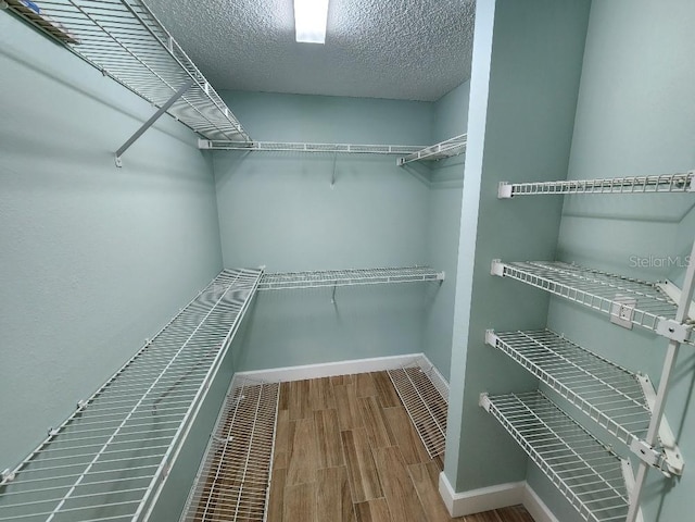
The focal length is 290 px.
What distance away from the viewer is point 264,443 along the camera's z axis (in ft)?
5.94

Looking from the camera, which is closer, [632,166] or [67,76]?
[67,76]

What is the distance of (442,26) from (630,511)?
1676mm

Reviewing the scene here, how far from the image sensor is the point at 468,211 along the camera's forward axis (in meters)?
1.19

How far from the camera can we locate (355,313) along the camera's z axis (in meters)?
2.41

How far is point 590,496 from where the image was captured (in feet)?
3.60

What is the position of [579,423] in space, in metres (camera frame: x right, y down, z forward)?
(0.91, 0.64, 1.15)

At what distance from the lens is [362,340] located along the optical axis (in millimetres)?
2471

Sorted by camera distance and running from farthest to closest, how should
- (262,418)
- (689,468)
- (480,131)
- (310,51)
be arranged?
(262,418) > (310,51) > (480,131) > (689,468)

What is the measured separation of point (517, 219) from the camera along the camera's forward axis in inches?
45.0

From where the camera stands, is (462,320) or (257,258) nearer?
(462,320)

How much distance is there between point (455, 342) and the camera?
1.34 metres

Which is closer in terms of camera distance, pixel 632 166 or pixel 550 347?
pixel 632 166

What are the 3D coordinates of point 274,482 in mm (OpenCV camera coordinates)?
(-397, 1197, 1574)

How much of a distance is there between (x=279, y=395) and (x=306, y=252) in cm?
112

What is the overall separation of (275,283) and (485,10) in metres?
1.78

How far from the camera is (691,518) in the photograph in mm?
706

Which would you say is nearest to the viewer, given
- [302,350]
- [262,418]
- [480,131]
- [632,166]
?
[632,166]

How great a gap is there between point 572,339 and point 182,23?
2021 mm

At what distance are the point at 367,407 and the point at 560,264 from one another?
1.60m

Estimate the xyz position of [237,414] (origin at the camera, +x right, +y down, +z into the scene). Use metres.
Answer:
(-0.77, 1.07, 2.03)

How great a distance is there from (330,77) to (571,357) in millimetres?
1829

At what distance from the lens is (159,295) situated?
1.17m
